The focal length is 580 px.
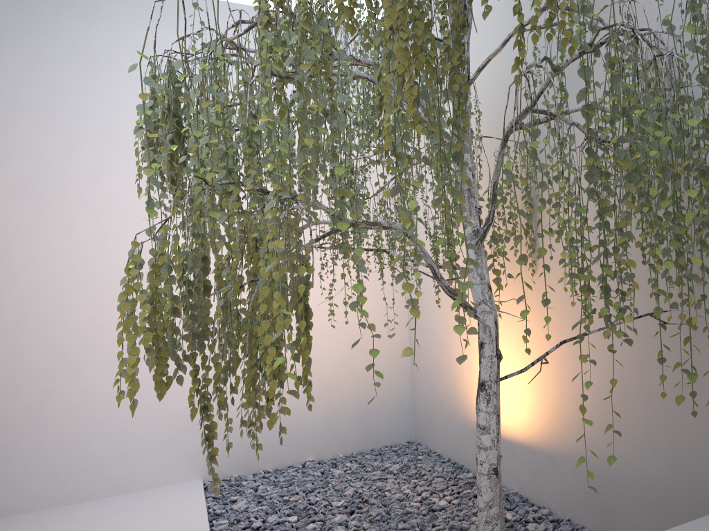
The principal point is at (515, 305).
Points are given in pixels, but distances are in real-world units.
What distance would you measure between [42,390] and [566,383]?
3.11 metres

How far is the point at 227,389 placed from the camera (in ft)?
12.9

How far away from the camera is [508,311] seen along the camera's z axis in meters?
3.18

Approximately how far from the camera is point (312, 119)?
2.57m

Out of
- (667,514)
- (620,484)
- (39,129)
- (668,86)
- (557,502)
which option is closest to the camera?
(668,86)

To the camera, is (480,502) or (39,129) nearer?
(480,502)

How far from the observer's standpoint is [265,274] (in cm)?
133

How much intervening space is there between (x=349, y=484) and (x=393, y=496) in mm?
430

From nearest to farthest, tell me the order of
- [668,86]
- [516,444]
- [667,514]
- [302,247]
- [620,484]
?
[302,247] → [668,86] → [667,514] → [620,484] → [516,444]

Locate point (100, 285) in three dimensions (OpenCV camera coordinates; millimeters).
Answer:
(-2574, -117, 3584)

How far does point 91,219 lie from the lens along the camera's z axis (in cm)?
357

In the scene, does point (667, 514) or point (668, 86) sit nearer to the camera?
point (668, 86)

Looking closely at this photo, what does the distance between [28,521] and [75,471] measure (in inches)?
13.5

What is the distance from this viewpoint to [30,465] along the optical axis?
3403 millimetres

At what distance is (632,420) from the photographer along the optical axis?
234 centimetres

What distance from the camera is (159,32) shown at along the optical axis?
3759 mm

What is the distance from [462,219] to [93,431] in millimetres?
3307

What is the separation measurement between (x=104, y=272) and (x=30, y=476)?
1255 millimetres

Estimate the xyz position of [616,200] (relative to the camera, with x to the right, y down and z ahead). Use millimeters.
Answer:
(389, -424, 2355)

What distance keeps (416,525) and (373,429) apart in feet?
5.56

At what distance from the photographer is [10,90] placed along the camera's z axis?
133 inches

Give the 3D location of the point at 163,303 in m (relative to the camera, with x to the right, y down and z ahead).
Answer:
(-0.90, 0.00, 1.48)

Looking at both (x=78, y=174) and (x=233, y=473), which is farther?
(x=233, y=473)
